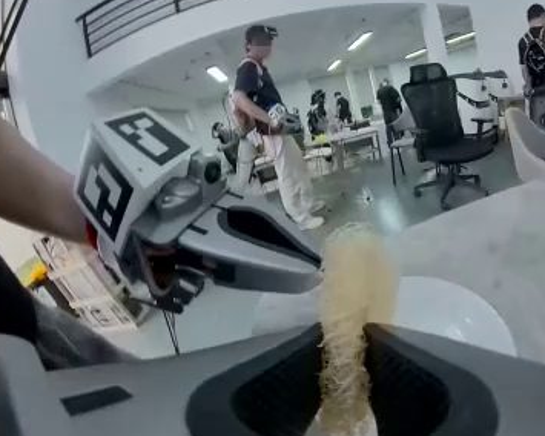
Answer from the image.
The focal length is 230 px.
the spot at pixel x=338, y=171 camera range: 133 in
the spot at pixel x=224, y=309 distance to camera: 61 in
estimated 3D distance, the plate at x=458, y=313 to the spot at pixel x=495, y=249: 4 in
